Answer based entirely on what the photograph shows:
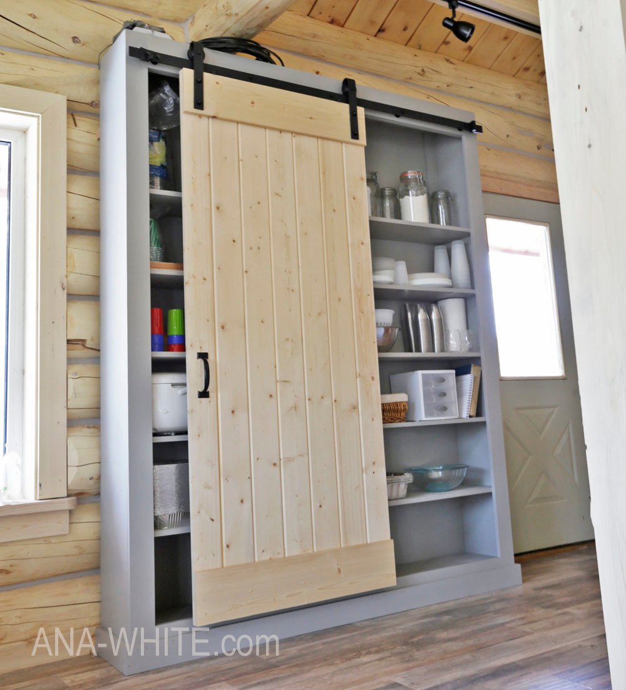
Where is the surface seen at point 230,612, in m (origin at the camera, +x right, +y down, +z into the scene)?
(-0.28, 0.92, 2.34)

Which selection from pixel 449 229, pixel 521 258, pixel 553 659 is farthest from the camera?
pixel 521 258

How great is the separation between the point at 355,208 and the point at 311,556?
1.42 meters

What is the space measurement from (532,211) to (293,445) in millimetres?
2384

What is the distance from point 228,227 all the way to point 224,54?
72 cm

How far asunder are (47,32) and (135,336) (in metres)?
1.31

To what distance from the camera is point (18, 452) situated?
2547 millimetres

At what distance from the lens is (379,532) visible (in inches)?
107

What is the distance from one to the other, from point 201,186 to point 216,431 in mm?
911

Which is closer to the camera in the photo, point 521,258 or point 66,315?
point 66,315

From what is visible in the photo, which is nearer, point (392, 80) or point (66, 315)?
point (66, 315)

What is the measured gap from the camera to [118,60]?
256 cm

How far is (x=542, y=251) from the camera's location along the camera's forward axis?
414cm

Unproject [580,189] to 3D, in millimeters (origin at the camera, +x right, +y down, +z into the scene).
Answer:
(437, -253, 1108)

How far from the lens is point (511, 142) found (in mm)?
4090

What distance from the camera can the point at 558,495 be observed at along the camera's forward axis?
151 inches

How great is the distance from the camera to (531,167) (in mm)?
4152

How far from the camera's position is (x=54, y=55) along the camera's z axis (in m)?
2.70

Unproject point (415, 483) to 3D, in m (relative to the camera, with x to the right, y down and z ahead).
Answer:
(0.49, 0.66, 3.24)

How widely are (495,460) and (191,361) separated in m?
1.56

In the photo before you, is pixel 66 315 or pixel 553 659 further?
pixel 66 315

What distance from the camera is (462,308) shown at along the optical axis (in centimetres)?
330

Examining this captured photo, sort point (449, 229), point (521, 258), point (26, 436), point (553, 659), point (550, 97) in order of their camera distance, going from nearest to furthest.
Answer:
point (550, 97) < point (553, 659) < point (26, 436) < point (449, 229) < point (521, 258)
